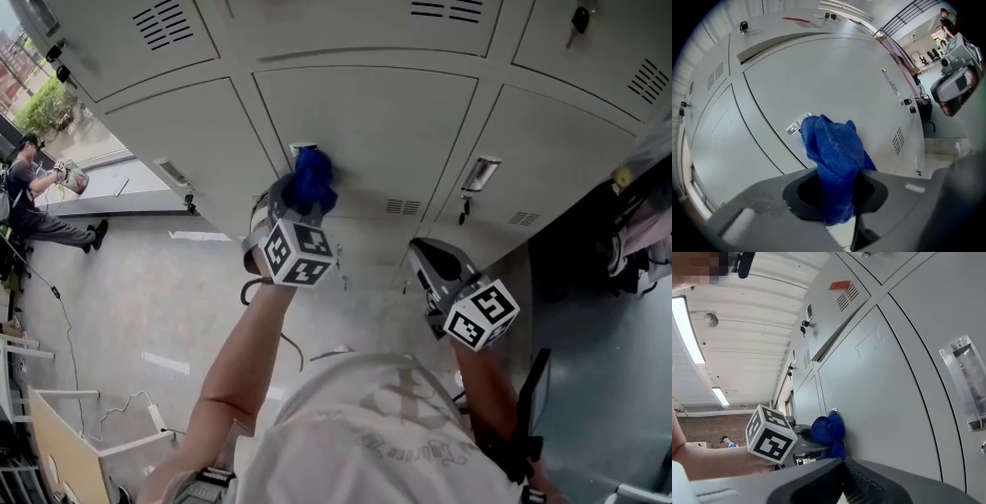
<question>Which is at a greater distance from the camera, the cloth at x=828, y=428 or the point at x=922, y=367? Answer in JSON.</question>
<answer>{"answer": "cloth at x=828, y=428"}</answer>
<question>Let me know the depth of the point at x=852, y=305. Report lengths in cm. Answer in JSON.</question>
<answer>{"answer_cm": 27.3}</answer>
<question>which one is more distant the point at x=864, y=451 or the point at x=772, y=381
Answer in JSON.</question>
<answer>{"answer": "point at x=772, y=381"}</answer>
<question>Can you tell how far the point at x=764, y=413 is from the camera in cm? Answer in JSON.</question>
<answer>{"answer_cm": 20.2}</answer>
